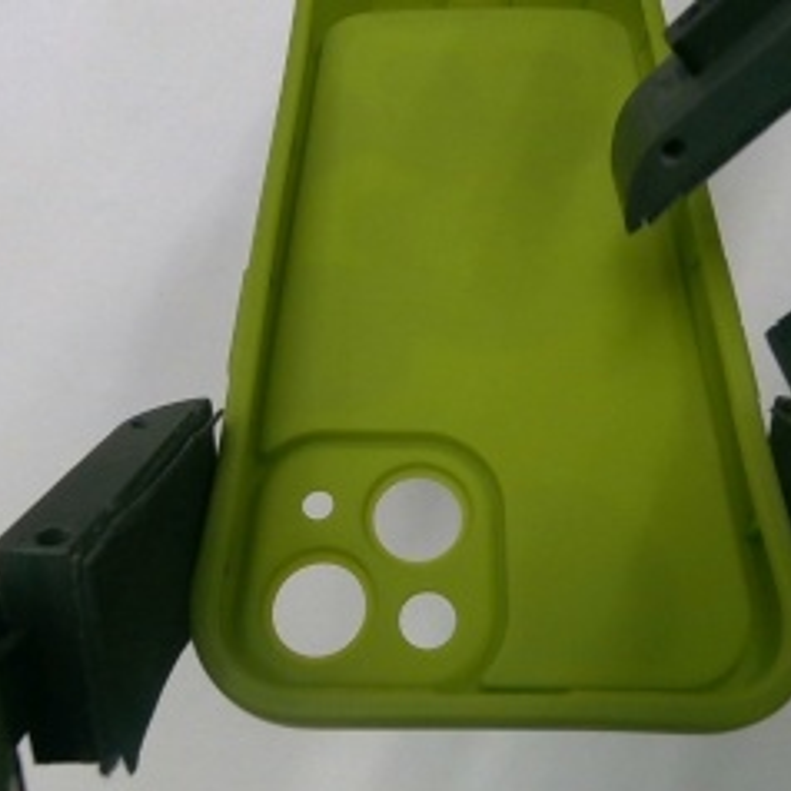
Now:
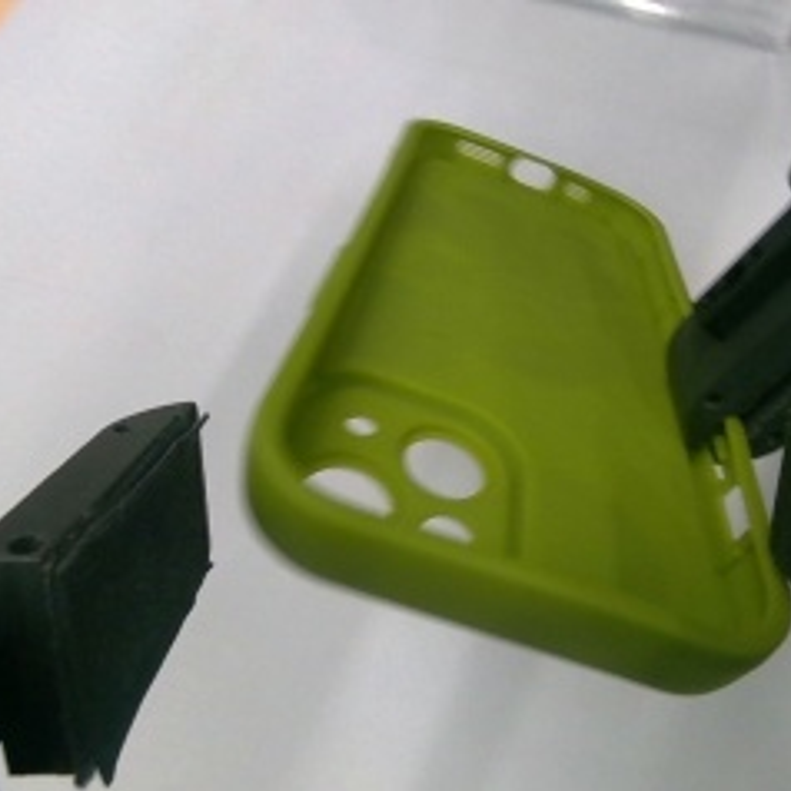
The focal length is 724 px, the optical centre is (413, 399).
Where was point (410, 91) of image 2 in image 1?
out of view
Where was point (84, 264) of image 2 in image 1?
[58, 144]
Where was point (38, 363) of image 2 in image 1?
[8, 245]
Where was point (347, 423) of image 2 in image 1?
moved
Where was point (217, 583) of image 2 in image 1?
hidden
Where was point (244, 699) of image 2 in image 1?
hidden
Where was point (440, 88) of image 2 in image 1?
out of view
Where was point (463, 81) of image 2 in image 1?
out of view
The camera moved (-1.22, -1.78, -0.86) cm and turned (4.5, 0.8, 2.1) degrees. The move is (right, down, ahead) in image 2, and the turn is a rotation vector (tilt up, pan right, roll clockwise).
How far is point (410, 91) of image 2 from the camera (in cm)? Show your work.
Same point in image 1: out of view, so can't triangulate
Estimated depth ≈ 31.3 cm
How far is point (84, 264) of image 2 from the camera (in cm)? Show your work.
Same point in image 1: (58, 144)
Lens distortion: small
Corrected for the turn = (58, 144) rotated by (-4.5, -0.8, -2.1) degrees = (46, 218)
Shift in y = 218 - 264 = -46 px
Pixels from centre = 218 - 399 = -181 px
Depth = (focal length * move down - pixels from centre * move ahead) / shift = (724 * (-1.78) - (-181) * (-0.86)) / (-46) = (-1288.72 - 155.66) / (-46) = -1444.38 / (-46) = 31.4 cm
